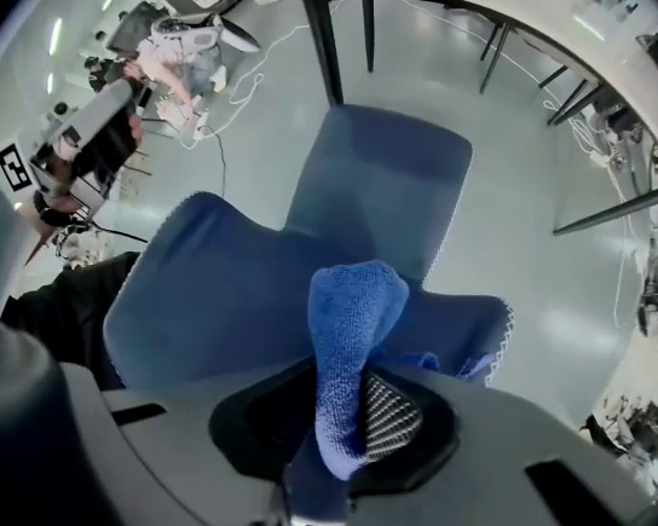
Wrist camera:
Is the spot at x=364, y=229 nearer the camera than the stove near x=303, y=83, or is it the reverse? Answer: The camera can't see the stove from here.
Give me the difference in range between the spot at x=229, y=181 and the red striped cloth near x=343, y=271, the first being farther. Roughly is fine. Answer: This image doesn't seem to have a red striped cloth in it.
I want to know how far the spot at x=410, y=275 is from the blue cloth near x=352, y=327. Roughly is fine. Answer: Approx. 14 inches.
